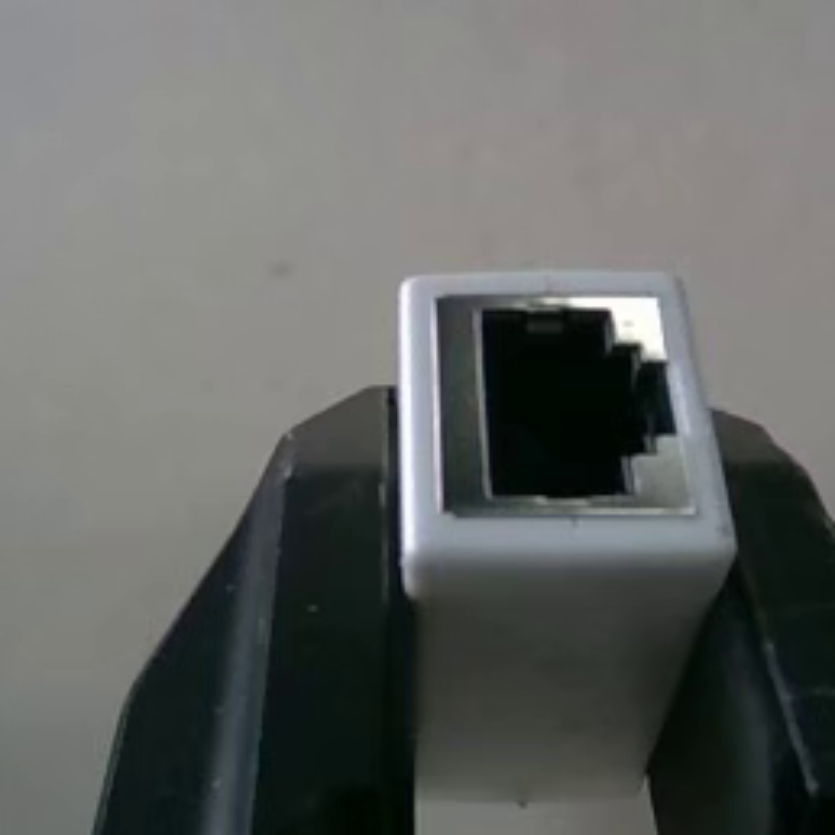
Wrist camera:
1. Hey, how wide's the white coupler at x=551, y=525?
1.8 centimeters
